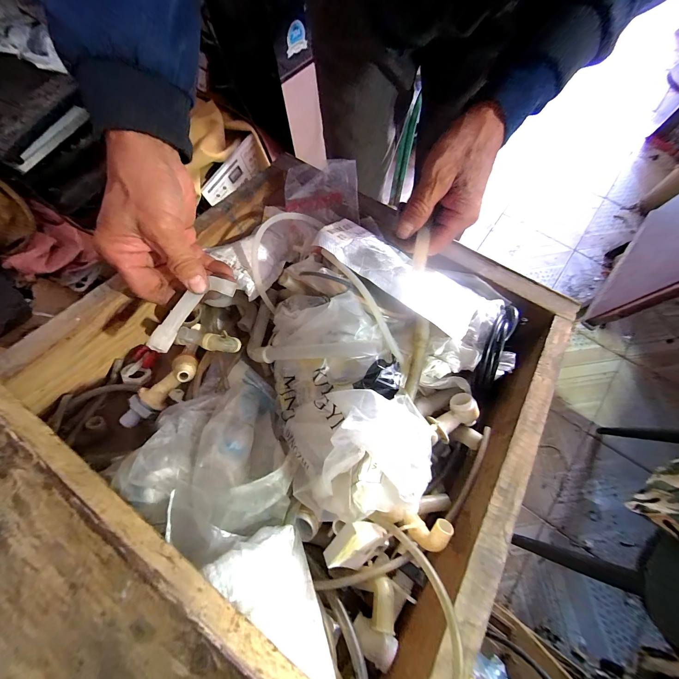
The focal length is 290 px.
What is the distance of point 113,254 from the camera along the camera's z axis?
232 millimetres

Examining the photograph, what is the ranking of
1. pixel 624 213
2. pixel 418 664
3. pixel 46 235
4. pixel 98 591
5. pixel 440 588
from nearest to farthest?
pixel 98 591, pixel 440 588, pixel 418 664, pixel 46 235, pixel 624 213

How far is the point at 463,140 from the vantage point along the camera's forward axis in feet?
0.827

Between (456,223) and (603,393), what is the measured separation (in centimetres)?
106.7

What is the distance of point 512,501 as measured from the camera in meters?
0.234

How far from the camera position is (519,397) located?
288mm

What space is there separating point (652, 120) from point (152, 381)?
2253 mm

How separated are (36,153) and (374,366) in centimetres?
122.4

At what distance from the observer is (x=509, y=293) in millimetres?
334

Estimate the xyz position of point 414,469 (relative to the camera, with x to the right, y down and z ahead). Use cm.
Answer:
(6.1, 10.6, 23.5)

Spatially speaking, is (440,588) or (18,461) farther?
(440,588)

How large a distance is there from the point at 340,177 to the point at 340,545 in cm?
39.1

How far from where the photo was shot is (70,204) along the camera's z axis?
885 mm

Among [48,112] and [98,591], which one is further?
[48,112]

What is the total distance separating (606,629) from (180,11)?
1.491 metres

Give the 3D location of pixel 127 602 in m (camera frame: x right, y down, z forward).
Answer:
(-0.097, 0.121, 0.132)

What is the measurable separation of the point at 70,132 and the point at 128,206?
106.2 cm

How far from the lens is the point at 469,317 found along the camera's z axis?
0.310 m

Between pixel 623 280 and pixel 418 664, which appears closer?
pixel 418 664

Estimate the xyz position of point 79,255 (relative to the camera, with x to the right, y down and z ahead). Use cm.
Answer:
(-80.4, -25.9, 89.1)

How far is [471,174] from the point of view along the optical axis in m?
0.259

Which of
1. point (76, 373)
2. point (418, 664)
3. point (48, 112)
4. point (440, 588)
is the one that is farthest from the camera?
point (48, 112)

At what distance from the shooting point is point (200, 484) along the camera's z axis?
0.209 metres
